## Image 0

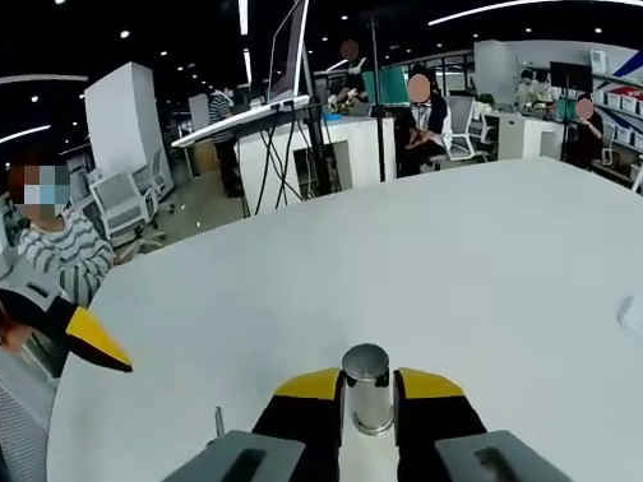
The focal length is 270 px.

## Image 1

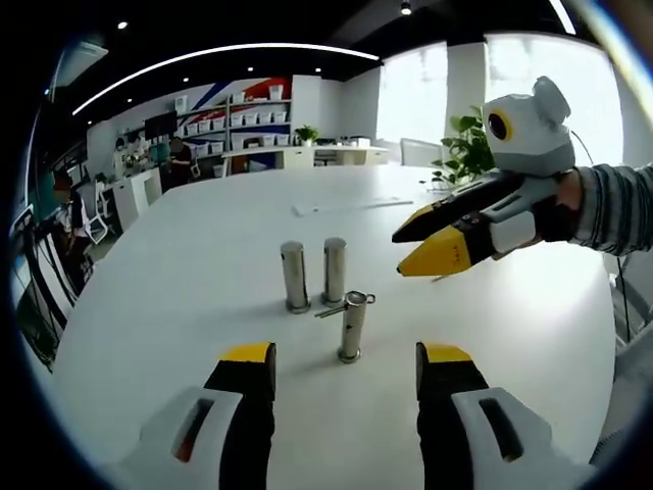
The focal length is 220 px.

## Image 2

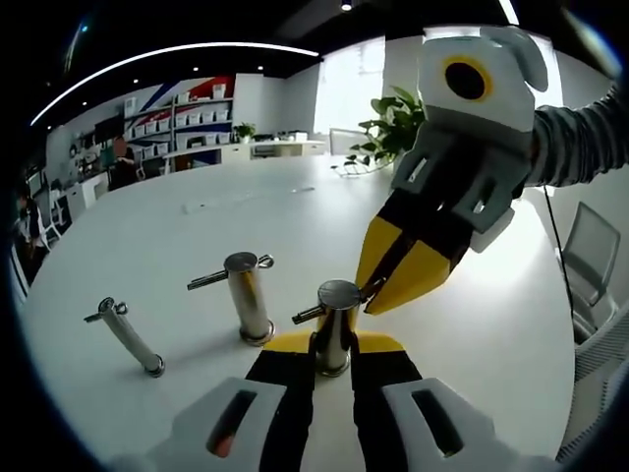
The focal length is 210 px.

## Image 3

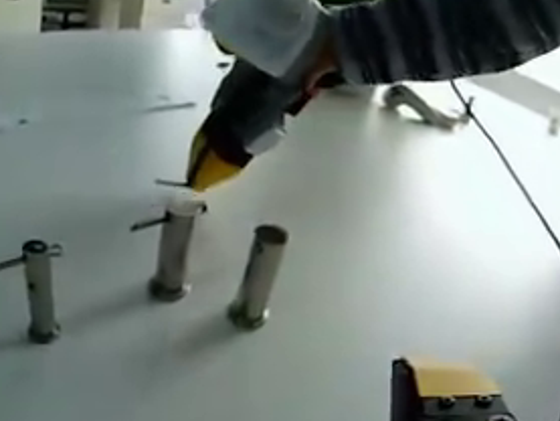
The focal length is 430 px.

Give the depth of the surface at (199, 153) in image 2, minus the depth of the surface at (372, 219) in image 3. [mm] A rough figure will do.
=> 3375 millimetres
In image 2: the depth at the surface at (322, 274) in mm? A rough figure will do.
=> 206 millimetres
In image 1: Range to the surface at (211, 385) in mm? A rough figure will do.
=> 60 millimetres
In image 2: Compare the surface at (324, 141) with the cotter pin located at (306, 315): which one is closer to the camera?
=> The cotter pin located at (306, 315)
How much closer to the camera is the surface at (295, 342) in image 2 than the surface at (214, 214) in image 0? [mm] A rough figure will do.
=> 2805 millimetres
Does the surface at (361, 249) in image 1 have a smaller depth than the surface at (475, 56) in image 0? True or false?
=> True
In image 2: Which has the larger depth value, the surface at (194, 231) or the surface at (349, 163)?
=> The surface at (349, 163)
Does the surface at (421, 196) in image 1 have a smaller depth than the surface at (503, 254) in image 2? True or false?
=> False
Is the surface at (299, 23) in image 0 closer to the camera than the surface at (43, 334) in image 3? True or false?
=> False
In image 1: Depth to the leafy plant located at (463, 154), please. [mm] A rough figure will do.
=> 662 millimetres
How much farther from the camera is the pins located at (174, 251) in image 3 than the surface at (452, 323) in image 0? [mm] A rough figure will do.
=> 65 millimetres
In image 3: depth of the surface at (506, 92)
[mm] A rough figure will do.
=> 2081 millimetres
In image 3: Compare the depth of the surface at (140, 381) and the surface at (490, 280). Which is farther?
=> The surface at (490, 280)
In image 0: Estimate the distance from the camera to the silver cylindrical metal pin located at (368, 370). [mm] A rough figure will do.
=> 103 millimetres
